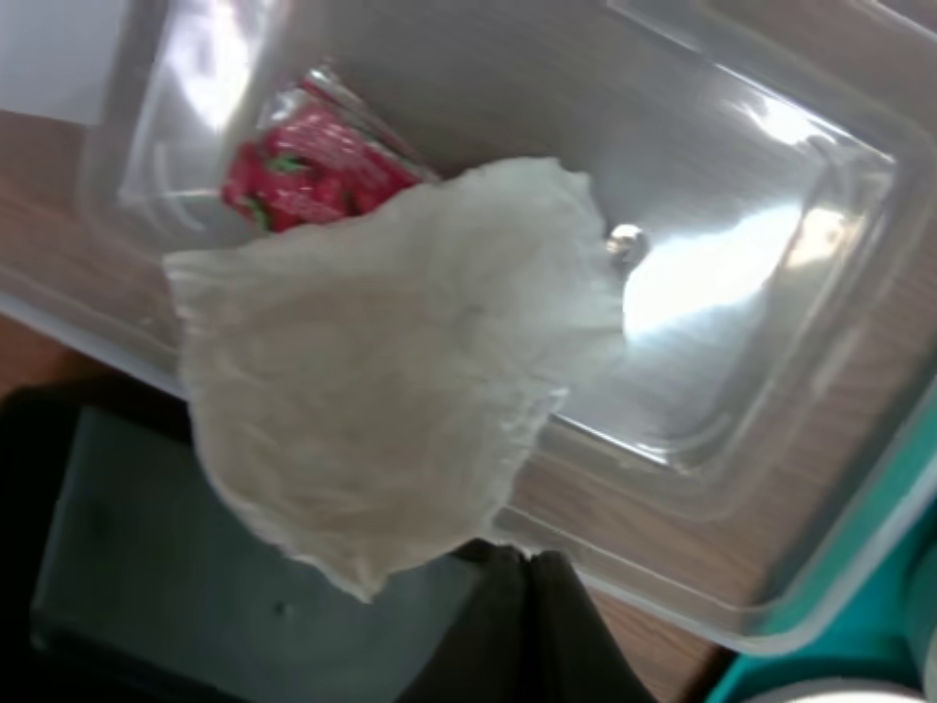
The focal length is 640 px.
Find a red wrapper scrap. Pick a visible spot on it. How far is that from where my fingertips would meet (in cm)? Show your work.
Where the fingertips would meet: at (525, 577), depth: about 9.5 cm
Red wrapper scrap: at (326, 165), depth: about 24.7 cm
Ahead = object depth - fingertip depth = 24.7 - 9.5 = 15.2 cm
Right of the fingertips: about -7.9 cm
Down from the fingertips: about -10.7 cm
Distance = sqrt(ahead^2 + right^2 + down^2) = sqrt(15.2^2 + (-7.9)^2 + (-10.7)^2) = 20.2 cm
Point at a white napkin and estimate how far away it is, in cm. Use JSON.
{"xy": [465, 280], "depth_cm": 21.1}
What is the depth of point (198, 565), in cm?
32.0
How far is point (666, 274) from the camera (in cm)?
27.1
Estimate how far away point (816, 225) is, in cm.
26.3
